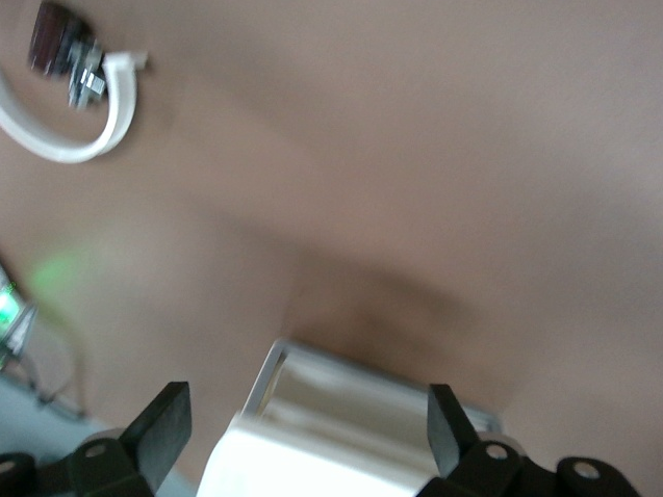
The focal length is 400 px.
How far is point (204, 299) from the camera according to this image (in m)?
0.49

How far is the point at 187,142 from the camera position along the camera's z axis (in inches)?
15.37

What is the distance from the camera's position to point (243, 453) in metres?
0.33

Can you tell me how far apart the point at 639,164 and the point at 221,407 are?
1.858 feet

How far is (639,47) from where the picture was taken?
0.911 feet

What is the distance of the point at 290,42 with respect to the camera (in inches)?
12.86

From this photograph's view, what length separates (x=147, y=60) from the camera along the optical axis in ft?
1.18

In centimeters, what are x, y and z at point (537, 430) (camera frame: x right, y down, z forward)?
(24.2, 21.5, 46.7)

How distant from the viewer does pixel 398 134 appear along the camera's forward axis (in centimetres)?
34.2

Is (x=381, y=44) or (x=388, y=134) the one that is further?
(x=388, y=134)

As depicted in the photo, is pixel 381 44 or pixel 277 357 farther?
pixel 277 357

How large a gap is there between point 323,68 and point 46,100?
288 mm

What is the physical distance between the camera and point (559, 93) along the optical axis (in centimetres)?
30.1

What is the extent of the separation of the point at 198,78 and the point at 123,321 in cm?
34.9

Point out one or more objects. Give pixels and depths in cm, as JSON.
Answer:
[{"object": "white curved strip", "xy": [79, 152], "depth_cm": 39.6}]

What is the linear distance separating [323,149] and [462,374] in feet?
0.96

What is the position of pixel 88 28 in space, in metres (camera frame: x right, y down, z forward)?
(-0.215, -0.195, 0.358)
